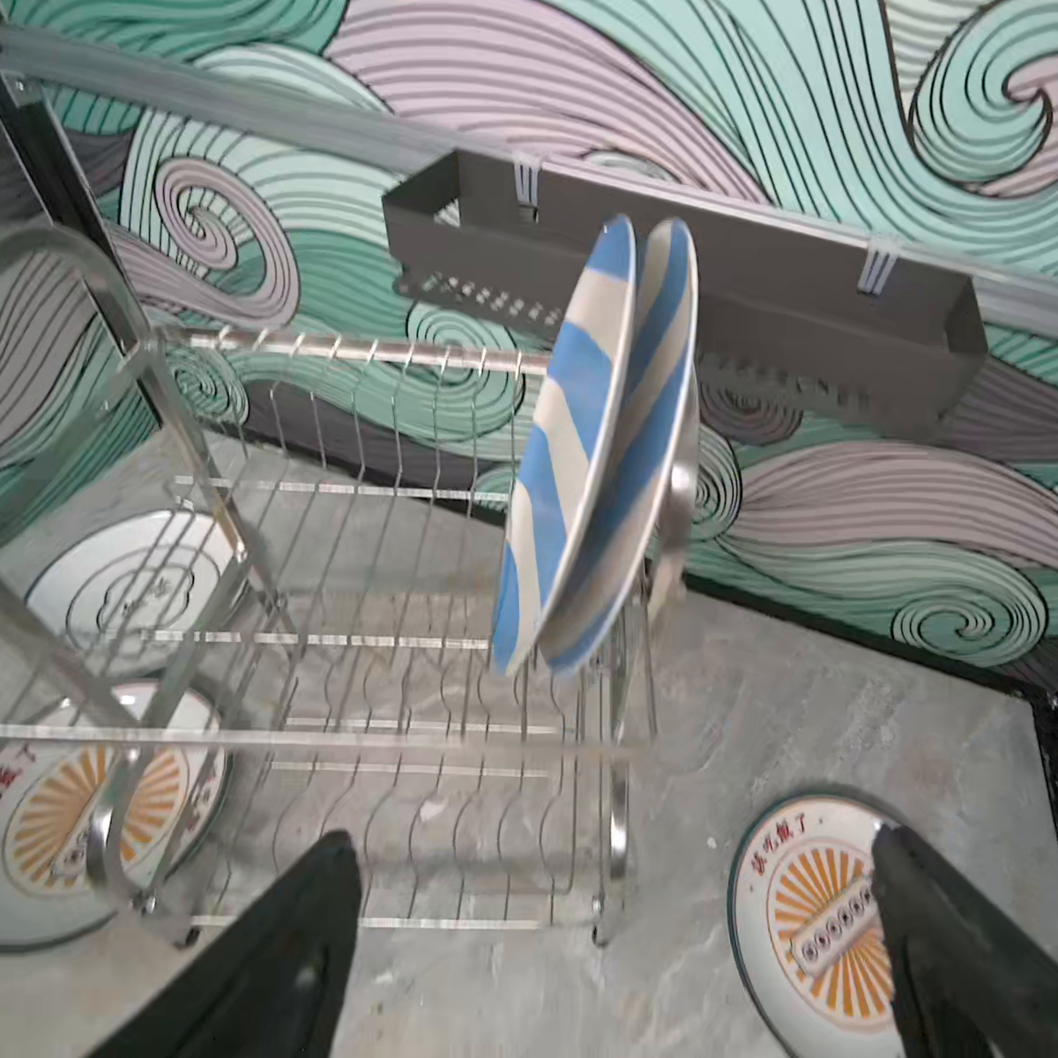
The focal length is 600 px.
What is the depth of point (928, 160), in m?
0.415
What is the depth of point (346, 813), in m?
0.505
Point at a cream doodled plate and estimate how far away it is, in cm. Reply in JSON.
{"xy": [16, 897], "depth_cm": 43.8}
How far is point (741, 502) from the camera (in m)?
0.669
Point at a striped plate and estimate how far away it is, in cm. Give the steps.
Location: (662, 346)
Endpoints: (575, 667), (690, 237)
Apparent size = √((690 − 575)² + (667 − 237)²) = 445 px
Physical size ≈ 16.2 cm
Depth = focal length × physical size / apparent size = 600 × 16.2 / 445 = 21.8 cm
